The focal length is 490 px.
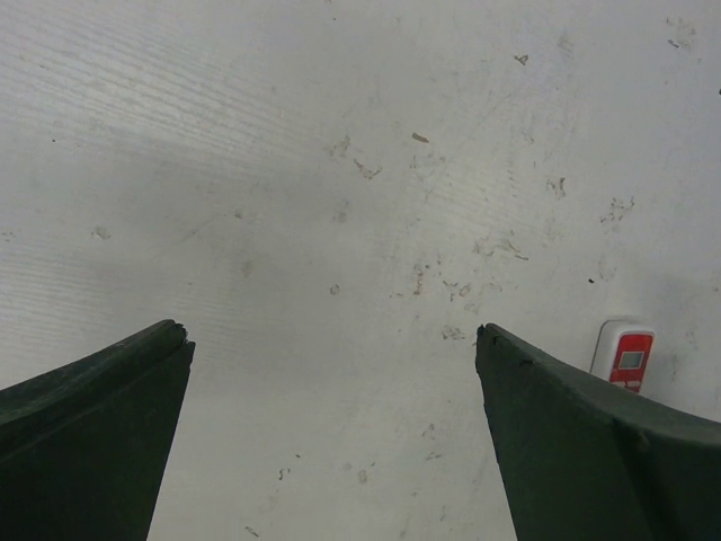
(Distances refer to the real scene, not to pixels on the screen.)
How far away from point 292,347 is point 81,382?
0.716 ft

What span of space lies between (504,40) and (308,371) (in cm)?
25.1

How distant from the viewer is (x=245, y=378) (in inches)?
11.79

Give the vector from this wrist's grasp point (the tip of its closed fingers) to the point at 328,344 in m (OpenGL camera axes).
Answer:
(-0.012, -0.029, -0.169)

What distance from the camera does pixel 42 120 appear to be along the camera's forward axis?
22.8 centimetres

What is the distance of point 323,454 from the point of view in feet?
1.100

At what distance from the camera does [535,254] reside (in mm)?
373

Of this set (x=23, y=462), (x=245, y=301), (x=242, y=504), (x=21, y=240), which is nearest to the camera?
(x=23, y=462)

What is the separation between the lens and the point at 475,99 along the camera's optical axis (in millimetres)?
322

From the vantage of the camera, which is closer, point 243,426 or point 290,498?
point 243,426

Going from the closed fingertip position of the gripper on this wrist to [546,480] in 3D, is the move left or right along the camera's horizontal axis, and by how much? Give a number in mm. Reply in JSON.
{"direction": "right", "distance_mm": 46}

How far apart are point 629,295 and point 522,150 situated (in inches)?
7.05

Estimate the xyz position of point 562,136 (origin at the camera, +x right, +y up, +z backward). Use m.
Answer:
(0.147, 0.097, -0.358)

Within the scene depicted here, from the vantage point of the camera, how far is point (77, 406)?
0.087 m

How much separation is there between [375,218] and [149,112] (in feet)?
0.468

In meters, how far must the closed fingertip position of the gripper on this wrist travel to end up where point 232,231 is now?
0.149

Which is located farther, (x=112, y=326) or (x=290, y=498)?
(x=290, y=498)

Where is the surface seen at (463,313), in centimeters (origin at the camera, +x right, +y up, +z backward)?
(7.5, -3.2, -35.7)

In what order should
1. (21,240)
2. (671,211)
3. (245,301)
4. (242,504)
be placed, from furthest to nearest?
(671,211)
(242,504)
(245,301)
(21,240)

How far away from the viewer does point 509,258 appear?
36.3 centimetres

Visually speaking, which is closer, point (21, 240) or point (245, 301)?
point (21, 240)

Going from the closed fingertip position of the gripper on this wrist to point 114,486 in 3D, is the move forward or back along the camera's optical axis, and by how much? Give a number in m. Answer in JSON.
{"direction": "back", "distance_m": 0.049}

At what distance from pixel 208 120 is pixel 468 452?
31.1 cm

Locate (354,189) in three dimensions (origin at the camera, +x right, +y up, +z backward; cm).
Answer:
(-0.4, 5.0, -30.2)

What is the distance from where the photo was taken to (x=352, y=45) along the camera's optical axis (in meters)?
0.281

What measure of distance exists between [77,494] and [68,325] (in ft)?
0.643

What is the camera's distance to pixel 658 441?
63mm
